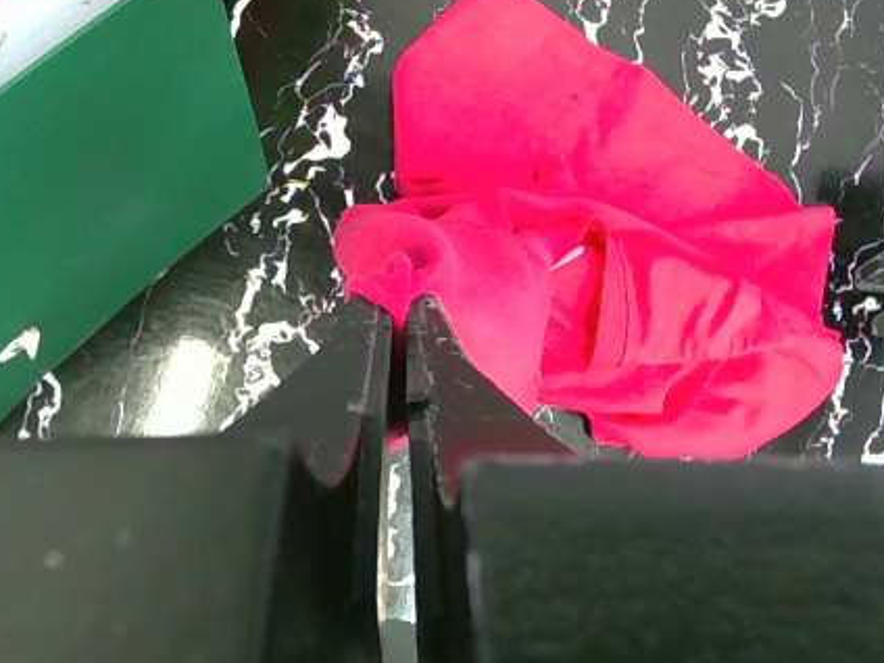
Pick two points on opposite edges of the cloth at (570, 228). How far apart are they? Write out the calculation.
True span ≈ 34.4 cm
Edge pixels: (395, 110), (823, 399)
Apparent span = √((823 - 395)² + (399 - 110)²) = 516 px
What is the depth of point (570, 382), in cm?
49.5
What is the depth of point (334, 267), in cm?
54.6
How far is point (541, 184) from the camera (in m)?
0.55
